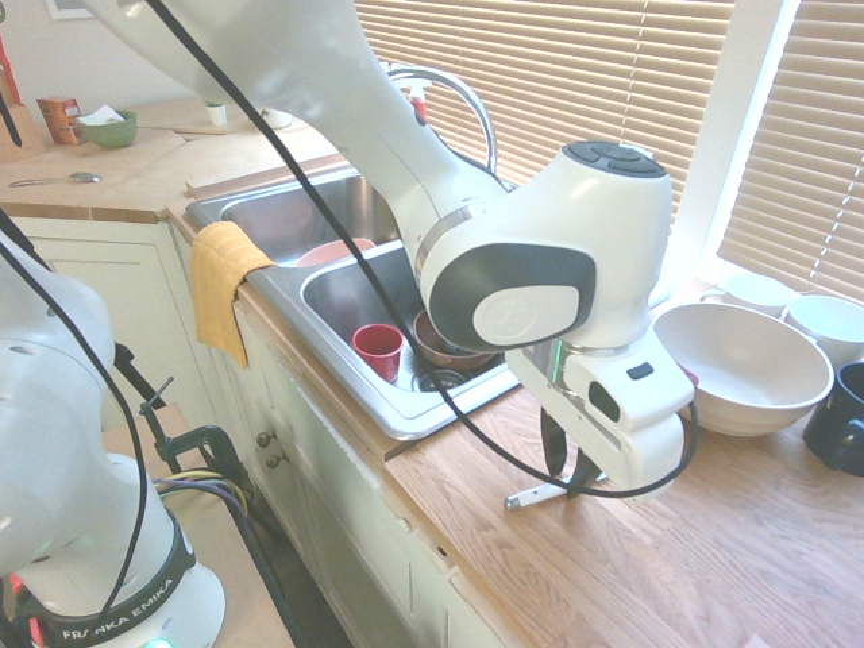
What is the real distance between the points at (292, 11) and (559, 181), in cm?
17.9
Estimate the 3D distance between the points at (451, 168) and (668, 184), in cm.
15.5
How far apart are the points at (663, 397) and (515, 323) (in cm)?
12.7
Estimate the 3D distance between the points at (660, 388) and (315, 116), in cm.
30.3
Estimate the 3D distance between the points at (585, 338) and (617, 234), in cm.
8.4
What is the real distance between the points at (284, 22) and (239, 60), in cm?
2.6
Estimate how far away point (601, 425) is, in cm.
42.8
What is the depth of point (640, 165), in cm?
32.5
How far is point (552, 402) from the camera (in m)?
0.486
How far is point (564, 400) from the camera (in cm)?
46.5
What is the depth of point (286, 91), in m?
0.275
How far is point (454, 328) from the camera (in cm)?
34.5
